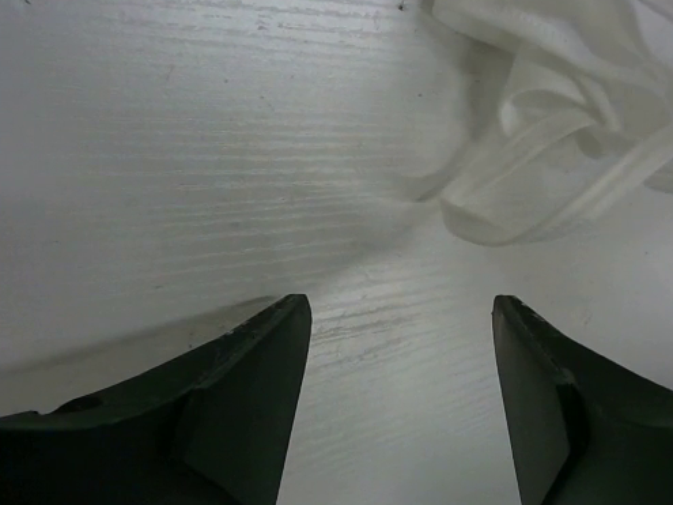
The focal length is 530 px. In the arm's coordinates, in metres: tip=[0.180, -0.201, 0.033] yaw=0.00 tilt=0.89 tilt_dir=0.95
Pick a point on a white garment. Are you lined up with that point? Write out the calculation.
White garment: pixel (593, 125)
Spot straight below the gripper: (355, 287)
Offset right in the picture ≈ 0.108 m
Offset up in the picture ≈ 0.051 m
Picture right, in the arm's axes = (cos(yaw), sin(yaw)) = (cos(0.00), sin(0.00)) = (1.000, 0.000)
Picture up, in the arm's axes = (-sin(yaw), cos(yaw)) = (0.000, 1.000)
Move = offset right × picture right + offset up × picture up = 0.108 × (1.000, 0.000) + 0.051 × (0.000, 1.000) = (0.108, 0.051) m
Target = tip + move = (0.180, -0.201) + (0.108, 0.051) = (0.288, -0.150) m
Length of the move = √(0.108² + 0.051²) = 0.119 m
Lined up (within 0.02 m)? 0.119 ≥ 0.02, so no
